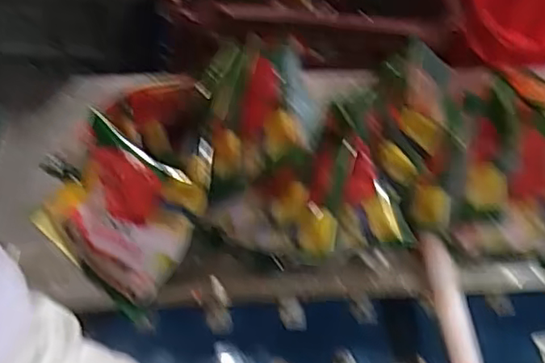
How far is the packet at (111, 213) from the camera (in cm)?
49.8
